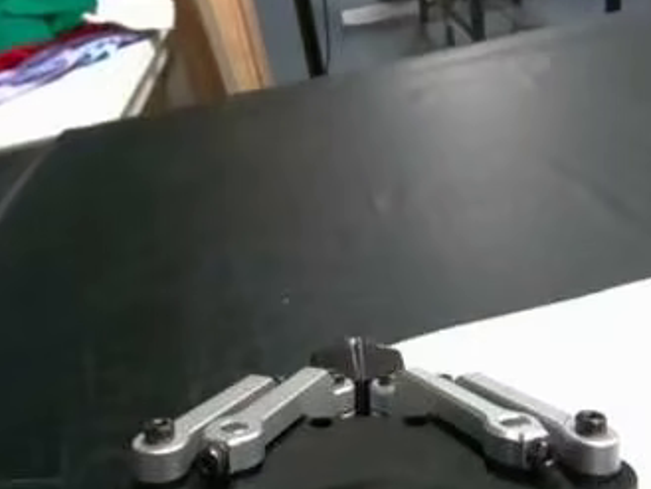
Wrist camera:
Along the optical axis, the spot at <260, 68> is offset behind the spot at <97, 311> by 1518 mm.
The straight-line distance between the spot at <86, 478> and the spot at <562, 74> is 385 mm.
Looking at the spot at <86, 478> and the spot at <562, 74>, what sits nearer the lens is the spot at <86, 478>.
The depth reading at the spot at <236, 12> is 1728 mm.
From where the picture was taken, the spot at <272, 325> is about 294 mm away.
